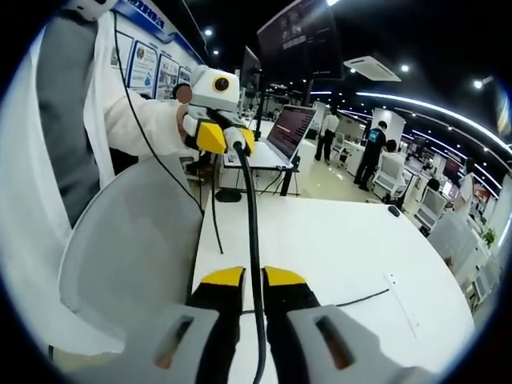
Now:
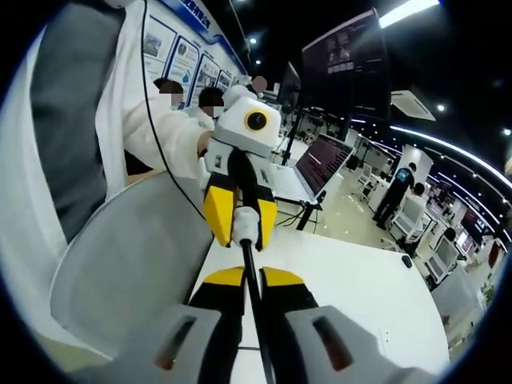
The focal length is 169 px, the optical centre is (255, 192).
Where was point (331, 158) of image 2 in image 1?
[298, 123]
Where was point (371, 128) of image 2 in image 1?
[338, 97]
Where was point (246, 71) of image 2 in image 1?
[204, 63]
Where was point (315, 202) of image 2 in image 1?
[291, 165]
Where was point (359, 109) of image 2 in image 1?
[316, 75]
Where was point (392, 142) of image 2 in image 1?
[361, 108]
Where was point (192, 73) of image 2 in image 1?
[153, 74]
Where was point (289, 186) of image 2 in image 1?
[264, 157]
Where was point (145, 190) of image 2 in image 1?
[134, 175]
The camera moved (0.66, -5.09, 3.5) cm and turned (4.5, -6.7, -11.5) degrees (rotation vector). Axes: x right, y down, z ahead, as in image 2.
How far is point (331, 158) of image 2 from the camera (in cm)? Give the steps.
Match in image 1: (298, 123)
Lens distortion: too large to triangulate
Depth ≈ 59.3 cm
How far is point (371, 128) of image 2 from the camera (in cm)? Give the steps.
Match in image 1: (338, 97)
Lens distortion: too large to triangulate
Depth ≈ 431.5 cm
